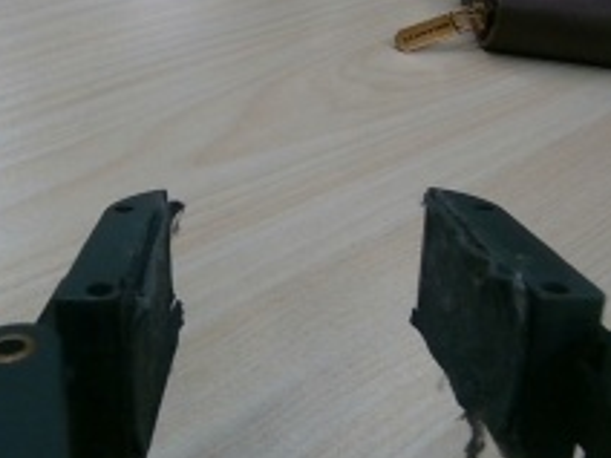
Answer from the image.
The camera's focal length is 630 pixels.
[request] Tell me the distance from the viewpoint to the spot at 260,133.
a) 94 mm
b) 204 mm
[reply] b
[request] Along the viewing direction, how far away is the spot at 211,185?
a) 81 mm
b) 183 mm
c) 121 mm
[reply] b
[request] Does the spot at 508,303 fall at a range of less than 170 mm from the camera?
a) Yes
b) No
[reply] a
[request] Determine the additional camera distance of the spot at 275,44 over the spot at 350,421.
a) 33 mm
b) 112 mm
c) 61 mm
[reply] b
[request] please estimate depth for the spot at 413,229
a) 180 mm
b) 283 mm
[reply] a
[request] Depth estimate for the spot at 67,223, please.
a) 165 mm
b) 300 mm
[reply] a
